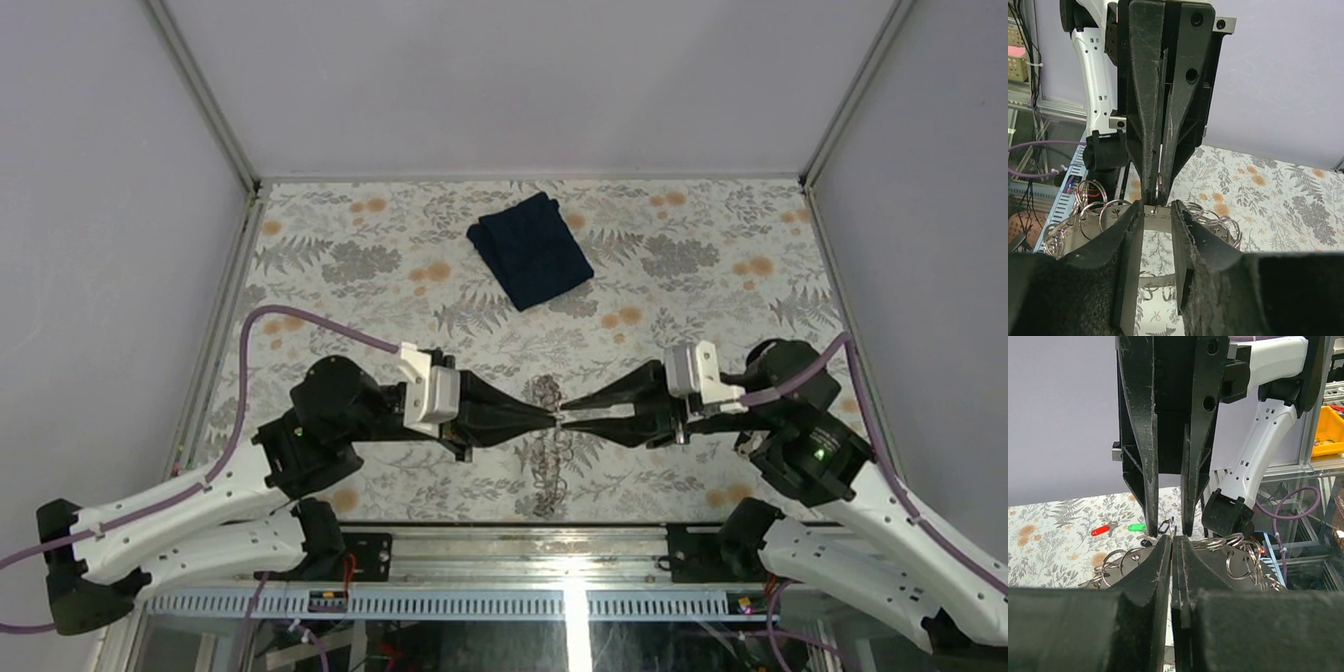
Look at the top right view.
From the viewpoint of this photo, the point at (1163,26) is 17 cm away.
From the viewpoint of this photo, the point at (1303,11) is 65 cm away.
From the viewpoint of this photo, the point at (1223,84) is 78 cm away.
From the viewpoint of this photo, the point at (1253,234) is 63 cm away.
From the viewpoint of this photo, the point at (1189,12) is 16 cm away.
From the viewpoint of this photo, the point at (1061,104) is 79 cm away.
